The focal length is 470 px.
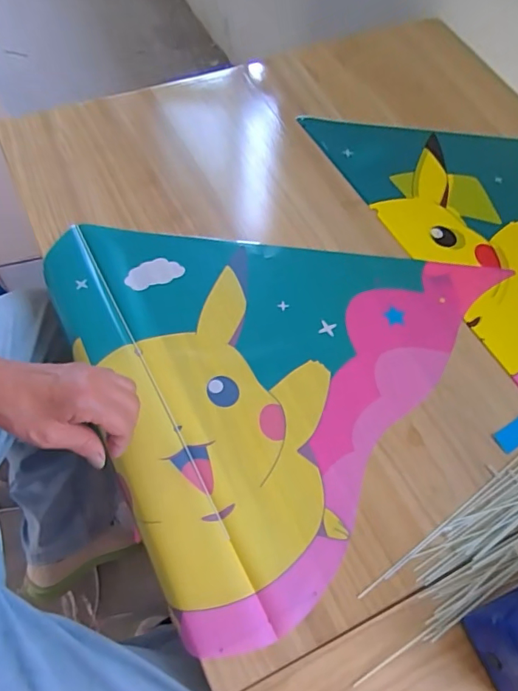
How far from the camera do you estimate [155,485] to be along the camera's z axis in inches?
17.54

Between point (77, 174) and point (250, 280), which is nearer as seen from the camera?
point (250, 280)

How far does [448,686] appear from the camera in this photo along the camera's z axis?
0.376 metres

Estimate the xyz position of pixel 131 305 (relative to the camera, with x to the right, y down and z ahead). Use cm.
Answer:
(-15.0, -4.2, 56.0)

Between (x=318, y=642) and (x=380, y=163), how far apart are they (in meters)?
0.614

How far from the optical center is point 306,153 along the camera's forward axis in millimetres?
709

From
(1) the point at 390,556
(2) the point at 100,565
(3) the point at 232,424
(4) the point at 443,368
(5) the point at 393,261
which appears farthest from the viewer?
(2) the point at 100,565

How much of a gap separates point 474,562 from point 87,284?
1.668 feet

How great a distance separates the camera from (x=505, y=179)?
0.705 meters

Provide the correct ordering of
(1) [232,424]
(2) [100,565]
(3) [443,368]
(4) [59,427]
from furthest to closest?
(2) [100,565] > (3) [443,368] > (1) [232,424] > (4) [59,427]

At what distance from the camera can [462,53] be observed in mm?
757

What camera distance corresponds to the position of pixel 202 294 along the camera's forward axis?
573mm

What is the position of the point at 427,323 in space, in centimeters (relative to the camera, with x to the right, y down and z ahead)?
(20.2, -2.1, 57.3)

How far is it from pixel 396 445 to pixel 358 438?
0.136 feet

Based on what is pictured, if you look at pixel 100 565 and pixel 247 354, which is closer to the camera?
pixel 247 354

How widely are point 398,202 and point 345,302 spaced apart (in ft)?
0.634

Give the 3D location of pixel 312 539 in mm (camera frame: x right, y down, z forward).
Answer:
(51, 189, 432)

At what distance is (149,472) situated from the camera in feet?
1.477

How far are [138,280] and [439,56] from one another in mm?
577

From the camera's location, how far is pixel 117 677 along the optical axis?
1.251 feet

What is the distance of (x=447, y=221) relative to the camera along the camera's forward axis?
0.661 metres

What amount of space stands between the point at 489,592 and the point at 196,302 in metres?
0.426

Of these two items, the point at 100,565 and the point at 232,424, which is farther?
the point at 100,565
